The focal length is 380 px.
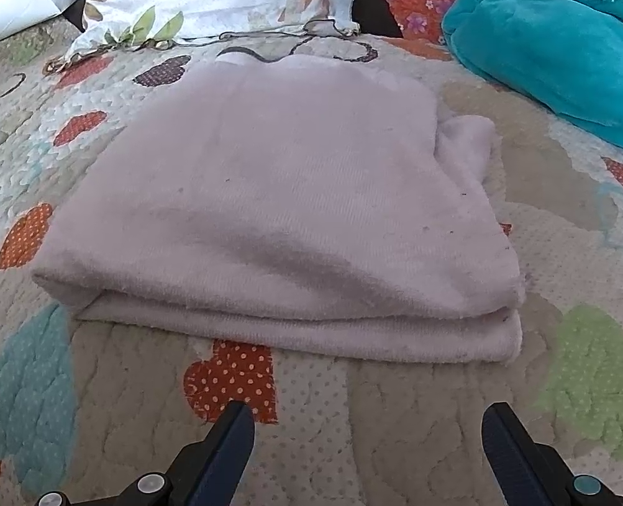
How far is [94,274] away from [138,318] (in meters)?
0.029

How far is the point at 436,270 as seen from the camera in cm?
13.5

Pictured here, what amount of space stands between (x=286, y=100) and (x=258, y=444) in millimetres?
184

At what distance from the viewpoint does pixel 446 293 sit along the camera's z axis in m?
0.131

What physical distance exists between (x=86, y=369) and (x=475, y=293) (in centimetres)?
16.7

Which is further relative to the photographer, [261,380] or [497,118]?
[497,118]

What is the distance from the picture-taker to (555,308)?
0.171 metres

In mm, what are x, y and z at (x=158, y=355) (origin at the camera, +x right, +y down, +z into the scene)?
(-67, 42, 151)

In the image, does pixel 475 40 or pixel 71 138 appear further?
pixel 475 40

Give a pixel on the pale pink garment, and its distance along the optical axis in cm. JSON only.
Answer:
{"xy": [287, 213], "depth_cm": 14.9}

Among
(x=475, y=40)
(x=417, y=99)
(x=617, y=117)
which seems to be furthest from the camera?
(x=475, y=40)

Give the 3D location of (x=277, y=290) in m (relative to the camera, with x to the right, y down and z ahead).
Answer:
(-0.013, 0.014, 0.145)

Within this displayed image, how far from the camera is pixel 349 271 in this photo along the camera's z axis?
13.5cm

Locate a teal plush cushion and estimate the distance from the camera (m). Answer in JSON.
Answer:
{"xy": [597, 58], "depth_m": 0.258}

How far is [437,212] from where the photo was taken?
15.4 cm

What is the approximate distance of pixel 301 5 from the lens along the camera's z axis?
1.391 feet

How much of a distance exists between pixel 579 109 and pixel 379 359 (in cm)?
34.0

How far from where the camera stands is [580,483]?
0.055 meters

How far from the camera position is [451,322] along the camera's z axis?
139 mm
